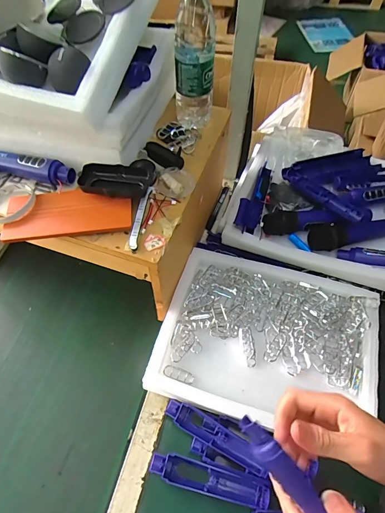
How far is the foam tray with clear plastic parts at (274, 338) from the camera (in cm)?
60.1
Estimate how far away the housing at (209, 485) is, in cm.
50.9
